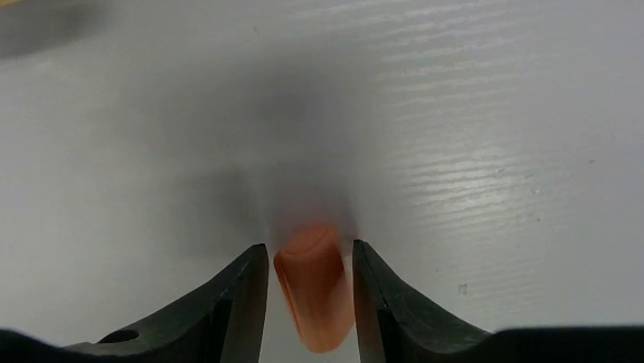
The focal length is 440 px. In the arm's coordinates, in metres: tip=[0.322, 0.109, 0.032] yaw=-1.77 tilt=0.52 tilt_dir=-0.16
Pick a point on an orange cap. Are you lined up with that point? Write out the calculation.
Orange cap: at (308, 265)
Going straight down, the gripper lands at: (309, 253)
Gap right in the image: about 0.001 m
Gap up in the image: about 0.003 m
Image right, in the arm's axes = (cos(yaw), sin(yaw)) = (cos(-1.77), sin(-1.77)) = (-0.198, -0.980)
Image up, in the arm's axes = (-sin(yaw), cos(yaw)) = (0.980, -0.198)
Move = gap right * image right + gap up * image up = 0.001 * (-0.198, -0.980) + 0.003 * (0.980, -0.198) = (0.003, -0.002) m
New position = tip + move = (0.322, 0.109) + (0.003, -0.002) = (0.325, 0.107) m
Distance to move = sqrt(0.003^2 + (-0.002)^2) = 0.004 m
Lined up (within 0.02 m)? 0.004 < 0.02, so yes
